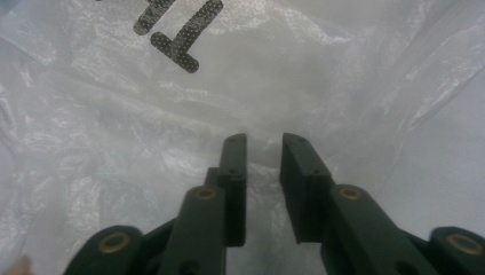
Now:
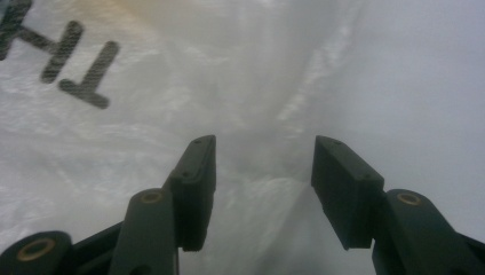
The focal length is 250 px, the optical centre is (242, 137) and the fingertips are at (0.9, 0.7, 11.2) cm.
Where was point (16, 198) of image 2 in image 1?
[93, 148]
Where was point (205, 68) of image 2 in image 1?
[315, 45]
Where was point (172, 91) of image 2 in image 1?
[265, 63]
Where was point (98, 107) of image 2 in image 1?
[186, 69]
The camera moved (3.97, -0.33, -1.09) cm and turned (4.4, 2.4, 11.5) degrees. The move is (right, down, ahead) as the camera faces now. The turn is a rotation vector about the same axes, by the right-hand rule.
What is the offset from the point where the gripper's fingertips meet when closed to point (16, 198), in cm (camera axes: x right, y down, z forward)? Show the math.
Same point in image 1: (93, 148)
Lens distortion: small
Without the rotation = (93, 148) rotated by (-4.4, -2.4, -11.5) degrees = (84, 200)
Shift in x = 84 - 16 = 68 px
Pixels from centre = 84 - 242 = -158 px
Depth = (focal length * move right - pixels from centre * move ahead) / shift = (250 * 3.97 - (-158) * (-1.09)) / 68 = (992.5 - 172.22) / 68 = 820.28 / 68 = 12.1 cm
Right of the camera: about -11.1 cm
Down from the camera: about 3.0 cm
From the fingertips = (right, down, depth) - fingertips = (-11.1, 3.0, 12.1) - (0.9, 0.7, 11.2) = (-12.0, 2.3, 0.9) cm
Would closing now pinch that exact spot? no
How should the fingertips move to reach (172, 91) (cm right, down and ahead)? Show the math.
Same point in image 1: (265, 63)
Lens distortion: small
Without the rotation = (265, 63) rotated by (-4.4, -2.4, -11.5) degrees = (241, 81)
Shift in x = 241 - 172 = 69 px
Pixels from centre = 241 - 242 = -1 px
Depth = (focal length * move right - pixels from centre * move ahead) / shift = (250 * 3.97 - (-1) * (-1.09)) / 69 = (992.5 - 1.09) / 69 = 991.41 / 69 = 14.4 cm
Right of the camera = (x - centre x) * depth / focal length = (172 - 242) * 14.4 / 250 = -4.0 cm
Down from the camera = (y - centre y) * depth / focal length = (91 - 137) * 14.4 / 250 = -2.6 cm
From the fingertips = (right, down, depth) - fingertips = (-4.0, -2.6, 14.4) - (0.9, 0.7, 11.2) = (-4.9, -3.3, 3.2) cm
Would closing now pinch that exact spot? no
